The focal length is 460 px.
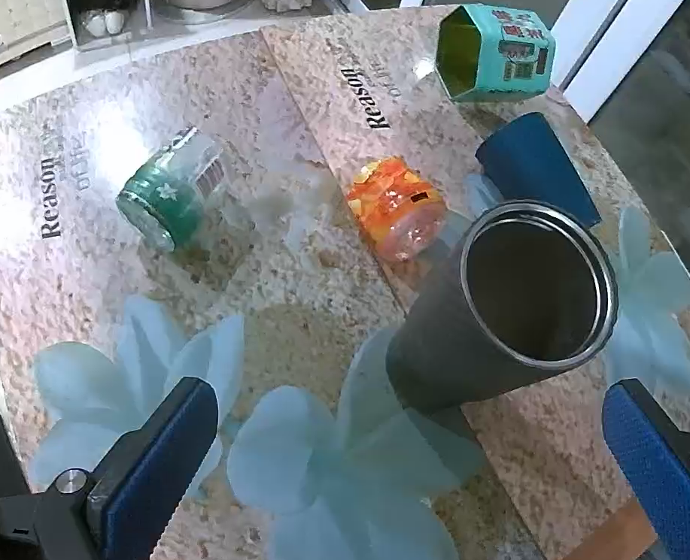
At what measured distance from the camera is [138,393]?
297 mm

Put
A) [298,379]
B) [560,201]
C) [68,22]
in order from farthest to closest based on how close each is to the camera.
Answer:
[68,22] > [560,201] > [298,379]

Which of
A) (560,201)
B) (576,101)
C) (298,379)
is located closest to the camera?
(298,379)

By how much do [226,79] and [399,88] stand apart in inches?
6.99

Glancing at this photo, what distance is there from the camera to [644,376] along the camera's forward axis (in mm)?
354

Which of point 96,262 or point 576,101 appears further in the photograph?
point 576,101

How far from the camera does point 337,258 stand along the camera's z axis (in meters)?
0.360

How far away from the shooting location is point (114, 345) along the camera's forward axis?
0.307 meters

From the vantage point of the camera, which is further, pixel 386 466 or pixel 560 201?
pixel 560 201

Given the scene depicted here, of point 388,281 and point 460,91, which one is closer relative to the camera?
point 388,281

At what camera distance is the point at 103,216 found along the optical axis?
1.127ft

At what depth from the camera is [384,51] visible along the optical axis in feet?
1.529

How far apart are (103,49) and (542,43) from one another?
1.565m

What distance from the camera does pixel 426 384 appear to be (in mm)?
269

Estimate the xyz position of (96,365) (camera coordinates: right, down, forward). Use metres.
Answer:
(-0.183, 0.064, 0.299)

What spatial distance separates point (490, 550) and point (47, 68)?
1.817 metres

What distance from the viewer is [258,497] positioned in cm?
28.3

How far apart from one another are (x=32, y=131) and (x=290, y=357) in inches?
13.31

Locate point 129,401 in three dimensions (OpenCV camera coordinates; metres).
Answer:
(-0.154, 0.086, 0.294)

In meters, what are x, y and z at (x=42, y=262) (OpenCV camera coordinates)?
(-0.250, -0.010, 0.320)

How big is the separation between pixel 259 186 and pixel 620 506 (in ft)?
1.335

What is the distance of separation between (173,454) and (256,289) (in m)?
0.253

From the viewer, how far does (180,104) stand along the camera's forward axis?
398 mm
